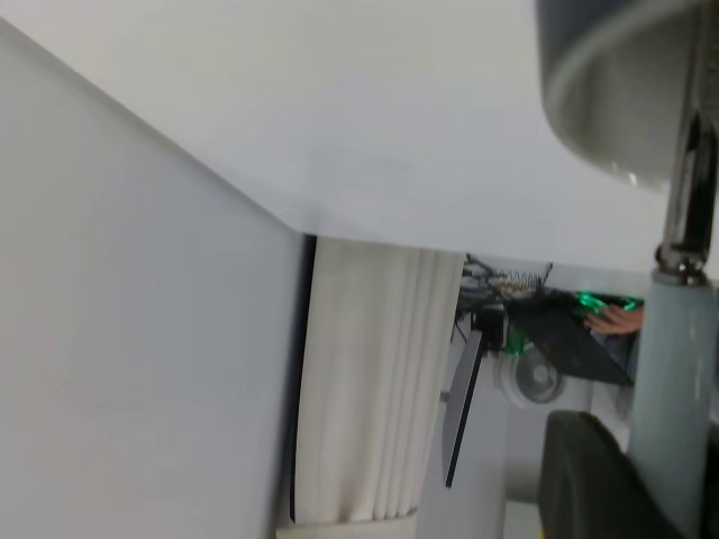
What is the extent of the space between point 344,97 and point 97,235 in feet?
0.595

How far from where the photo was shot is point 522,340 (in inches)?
76.25

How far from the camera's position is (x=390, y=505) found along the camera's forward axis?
799mm

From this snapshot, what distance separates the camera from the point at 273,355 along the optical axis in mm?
746

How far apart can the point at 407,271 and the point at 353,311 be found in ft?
0.248

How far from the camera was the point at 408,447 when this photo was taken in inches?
31.51

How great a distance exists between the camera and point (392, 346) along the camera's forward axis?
767 mm

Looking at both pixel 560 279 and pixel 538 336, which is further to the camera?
pixel 538 336

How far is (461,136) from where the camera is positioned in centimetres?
38.4

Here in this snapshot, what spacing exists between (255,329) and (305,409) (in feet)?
0.479

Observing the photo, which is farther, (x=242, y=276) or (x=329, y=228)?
(x=329, y=228)

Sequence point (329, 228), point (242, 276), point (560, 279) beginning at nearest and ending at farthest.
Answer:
point (242, 276)
point (329, 228)
point (560, 279)

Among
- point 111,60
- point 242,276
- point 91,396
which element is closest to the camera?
point 111,60

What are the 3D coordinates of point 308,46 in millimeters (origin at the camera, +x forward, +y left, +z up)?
(303, 20, 101)

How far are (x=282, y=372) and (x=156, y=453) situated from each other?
261 mm

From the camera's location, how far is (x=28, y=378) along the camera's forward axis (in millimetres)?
382

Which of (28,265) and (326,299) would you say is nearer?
(28,265)

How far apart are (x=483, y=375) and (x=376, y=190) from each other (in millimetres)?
2230

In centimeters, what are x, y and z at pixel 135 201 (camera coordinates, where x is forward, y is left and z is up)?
(45.7, 14.6, 5.0)

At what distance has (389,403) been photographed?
774 millimetres

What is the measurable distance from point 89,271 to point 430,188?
23.9 centimetres

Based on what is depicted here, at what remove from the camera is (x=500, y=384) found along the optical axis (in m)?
2.577

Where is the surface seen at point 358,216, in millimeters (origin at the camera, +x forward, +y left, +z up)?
(628, -4, 55)
